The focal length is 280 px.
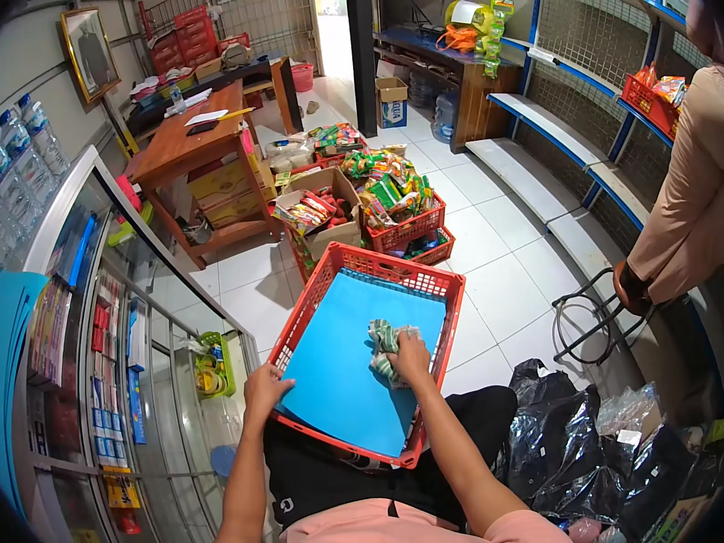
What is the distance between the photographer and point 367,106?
6.059 ft

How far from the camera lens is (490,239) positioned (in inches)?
57.18

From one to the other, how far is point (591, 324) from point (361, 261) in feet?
4.14

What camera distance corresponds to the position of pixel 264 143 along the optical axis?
205.0cm

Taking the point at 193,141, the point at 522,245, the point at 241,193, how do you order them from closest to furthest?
the point at 193,141
the point at 241,193
the point at 522,245

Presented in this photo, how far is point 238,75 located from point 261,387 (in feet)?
7.79

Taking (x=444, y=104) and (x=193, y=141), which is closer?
(x=193, y=141)

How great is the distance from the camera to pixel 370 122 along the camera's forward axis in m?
1.98

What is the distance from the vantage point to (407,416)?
0.54 metres

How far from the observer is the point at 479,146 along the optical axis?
1764 millimetres

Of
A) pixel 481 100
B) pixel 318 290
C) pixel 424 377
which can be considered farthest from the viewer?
pixel 481 100

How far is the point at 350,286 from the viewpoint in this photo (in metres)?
0.73

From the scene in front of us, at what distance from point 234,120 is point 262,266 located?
800mm

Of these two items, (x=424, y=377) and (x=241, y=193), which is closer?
(x=424, y=377)

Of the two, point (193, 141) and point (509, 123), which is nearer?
point (193, 141)

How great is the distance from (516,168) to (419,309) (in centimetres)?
152.5

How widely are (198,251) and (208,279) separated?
0.569 feet

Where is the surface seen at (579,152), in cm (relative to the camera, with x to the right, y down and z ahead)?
(119.3, -63.0, 106.3)

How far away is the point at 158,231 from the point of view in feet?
5.02

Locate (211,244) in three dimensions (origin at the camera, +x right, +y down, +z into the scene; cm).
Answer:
(-86.0, -14.8, 142.7)

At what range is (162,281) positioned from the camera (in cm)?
154.7

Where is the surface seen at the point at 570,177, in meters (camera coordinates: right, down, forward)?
(1.454, -0.635, 1.453)

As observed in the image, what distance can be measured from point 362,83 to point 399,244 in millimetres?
1351
